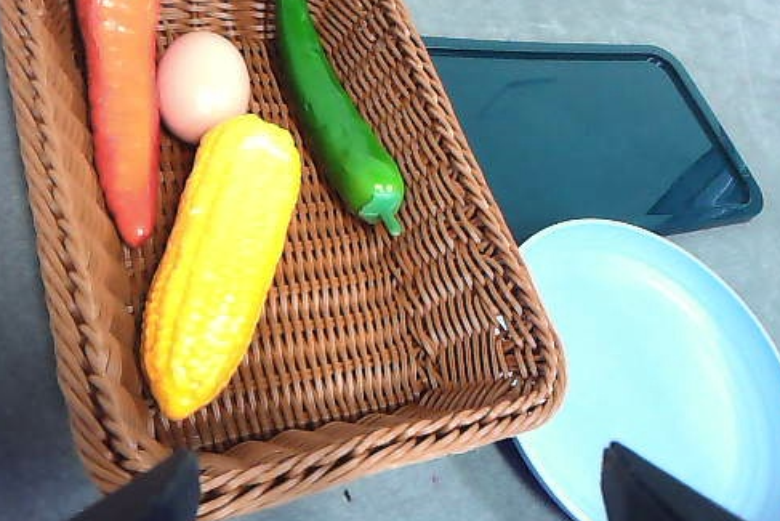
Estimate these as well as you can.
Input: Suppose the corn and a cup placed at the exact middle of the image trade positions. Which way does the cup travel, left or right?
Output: left
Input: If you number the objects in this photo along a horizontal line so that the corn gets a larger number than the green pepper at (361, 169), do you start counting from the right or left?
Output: right
